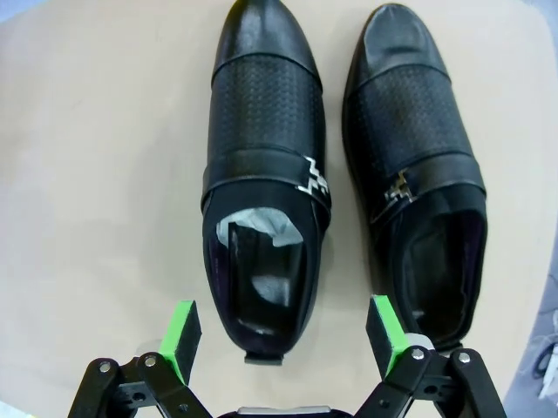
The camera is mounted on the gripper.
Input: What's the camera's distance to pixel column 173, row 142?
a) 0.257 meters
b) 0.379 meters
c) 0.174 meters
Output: a) 0.257 meters
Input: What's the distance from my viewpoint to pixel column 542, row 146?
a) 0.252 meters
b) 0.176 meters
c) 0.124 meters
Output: a) 0.252 meters
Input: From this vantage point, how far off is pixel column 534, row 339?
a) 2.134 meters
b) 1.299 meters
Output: b) 1.299 meters
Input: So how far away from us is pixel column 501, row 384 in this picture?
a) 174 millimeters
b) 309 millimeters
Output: b) 309 millimeters
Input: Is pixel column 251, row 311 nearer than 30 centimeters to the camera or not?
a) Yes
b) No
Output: a) Yes
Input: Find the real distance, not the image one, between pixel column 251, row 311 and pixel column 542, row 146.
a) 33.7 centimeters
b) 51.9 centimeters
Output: a) 33.7 centimeters
